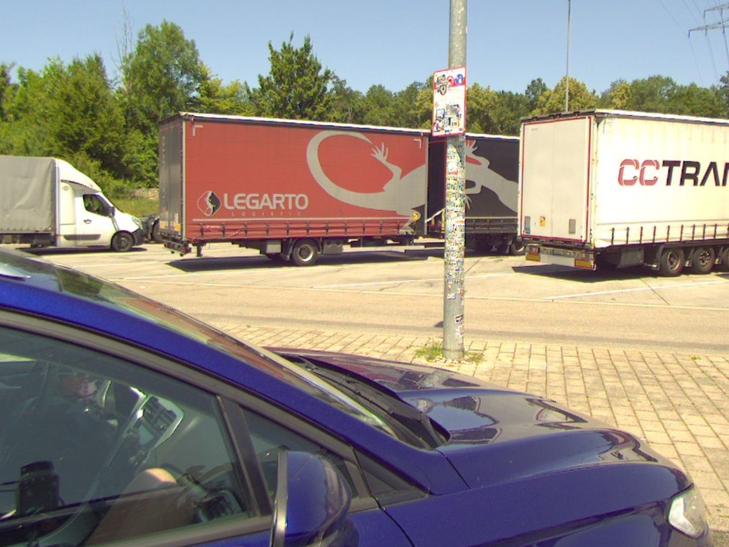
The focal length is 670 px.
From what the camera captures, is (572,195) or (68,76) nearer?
(572,195)

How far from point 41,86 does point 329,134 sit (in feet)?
102

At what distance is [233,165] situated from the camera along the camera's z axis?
17.8 m

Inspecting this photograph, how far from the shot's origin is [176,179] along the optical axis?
17.3 meters

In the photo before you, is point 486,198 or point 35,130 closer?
point 486,198

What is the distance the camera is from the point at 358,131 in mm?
19670

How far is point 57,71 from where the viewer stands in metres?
37.3

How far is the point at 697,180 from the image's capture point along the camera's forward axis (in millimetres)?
17730

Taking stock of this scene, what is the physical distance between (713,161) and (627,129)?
11.7 ft

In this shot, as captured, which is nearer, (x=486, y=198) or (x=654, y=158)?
(x=654, y=158)

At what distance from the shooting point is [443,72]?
640 centimetres

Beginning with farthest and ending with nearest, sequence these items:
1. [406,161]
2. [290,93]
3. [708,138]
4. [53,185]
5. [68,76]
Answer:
[290,93] → [68,76] → [53,185] → [406,161] → [708,138]

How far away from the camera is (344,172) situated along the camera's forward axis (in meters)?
19.6

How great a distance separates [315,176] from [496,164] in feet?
22.2

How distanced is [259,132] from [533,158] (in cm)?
738

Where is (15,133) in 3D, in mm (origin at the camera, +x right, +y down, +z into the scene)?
(-19740, -7630, 37314)

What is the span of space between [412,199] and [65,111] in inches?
965

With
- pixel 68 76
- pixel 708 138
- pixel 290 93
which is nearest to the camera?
pixel 708 138

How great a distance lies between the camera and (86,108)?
36.5m

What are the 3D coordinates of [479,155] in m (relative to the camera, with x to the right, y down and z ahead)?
(3.85, -3.81, 22.06)

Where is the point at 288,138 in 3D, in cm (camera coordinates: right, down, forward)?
(-212, -365, 1849)

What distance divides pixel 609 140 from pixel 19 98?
40385 millimetres

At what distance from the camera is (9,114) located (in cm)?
4240
